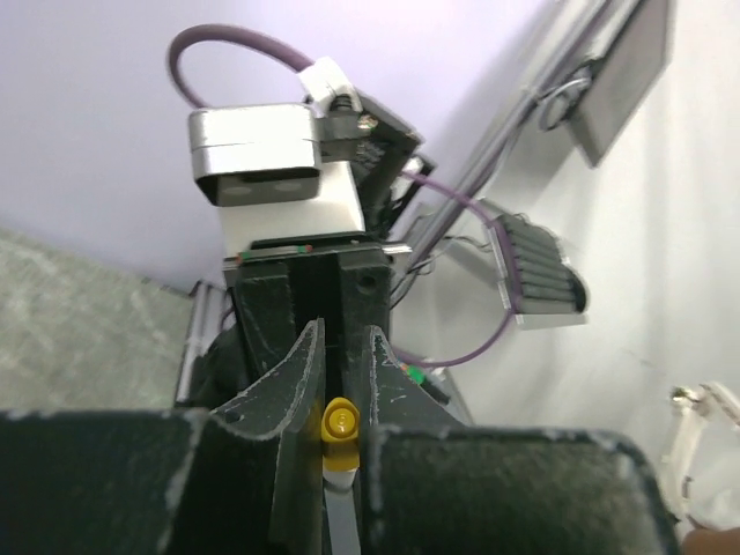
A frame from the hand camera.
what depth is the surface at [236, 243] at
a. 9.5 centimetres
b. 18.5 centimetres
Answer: b
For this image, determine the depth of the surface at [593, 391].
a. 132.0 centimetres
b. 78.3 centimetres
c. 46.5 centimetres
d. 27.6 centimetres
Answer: a
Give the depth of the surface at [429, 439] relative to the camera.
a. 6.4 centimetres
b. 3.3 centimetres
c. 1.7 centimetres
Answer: b
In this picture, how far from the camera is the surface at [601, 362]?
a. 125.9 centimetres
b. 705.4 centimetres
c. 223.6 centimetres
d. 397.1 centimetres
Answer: a
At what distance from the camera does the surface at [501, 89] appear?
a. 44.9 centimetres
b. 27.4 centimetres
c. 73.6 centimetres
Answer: c
